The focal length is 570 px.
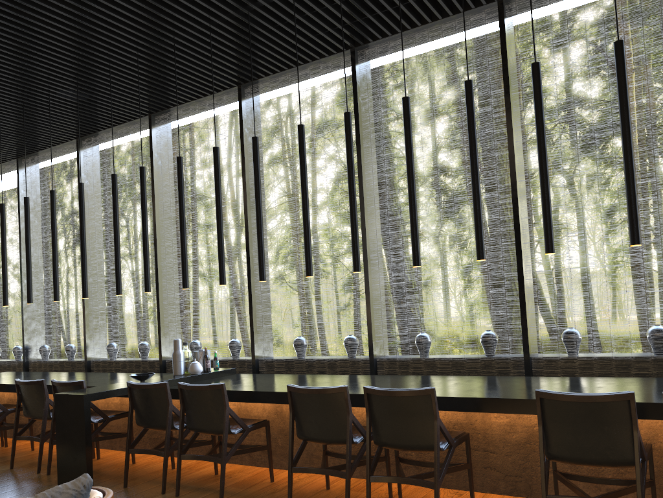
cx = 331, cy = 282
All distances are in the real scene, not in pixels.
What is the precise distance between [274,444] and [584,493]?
2.61 metres

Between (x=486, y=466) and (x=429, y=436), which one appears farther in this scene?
(x=486, y=466)

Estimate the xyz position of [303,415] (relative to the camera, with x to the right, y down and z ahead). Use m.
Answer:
(-0.18, 0.87, 3.76)

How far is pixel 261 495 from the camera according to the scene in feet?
13.6

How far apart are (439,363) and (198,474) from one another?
2.37 meters

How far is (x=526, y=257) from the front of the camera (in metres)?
5.09

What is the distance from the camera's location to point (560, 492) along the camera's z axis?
11.9 feet

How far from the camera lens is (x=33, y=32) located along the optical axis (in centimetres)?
516

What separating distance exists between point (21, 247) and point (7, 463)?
437cm

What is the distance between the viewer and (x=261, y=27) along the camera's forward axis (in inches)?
209

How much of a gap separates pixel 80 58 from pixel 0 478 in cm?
401

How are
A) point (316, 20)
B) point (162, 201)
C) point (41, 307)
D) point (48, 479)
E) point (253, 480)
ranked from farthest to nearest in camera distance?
point (41, 307)
point (162, 201)
point (316, 20)
point (48, 479)
point (253, 480)

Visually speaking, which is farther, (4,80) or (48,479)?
(4,80)

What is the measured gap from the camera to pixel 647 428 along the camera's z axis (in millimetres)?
3395

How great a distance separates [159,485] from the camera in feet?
14.9

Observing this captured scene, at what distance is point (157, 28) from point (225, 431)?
3.64 metres

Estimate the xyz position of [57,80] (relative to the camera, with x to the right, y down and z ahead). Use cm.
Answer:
(-298, -221, 624)

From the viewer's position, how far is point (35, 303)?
8754 millimetres

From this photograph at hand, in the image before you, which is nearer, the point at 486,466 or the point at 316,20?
the point at 486,466

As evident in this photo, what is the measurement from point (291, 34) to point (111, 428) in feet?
14.2

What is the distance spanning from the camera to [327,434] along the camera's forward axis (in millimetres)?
3686

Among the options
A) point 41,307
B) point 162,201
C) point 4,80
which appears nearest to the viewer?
point 4,80

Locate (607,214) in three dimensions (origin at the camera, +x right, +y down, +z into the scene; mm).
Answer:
(7897, -1943, 16390)
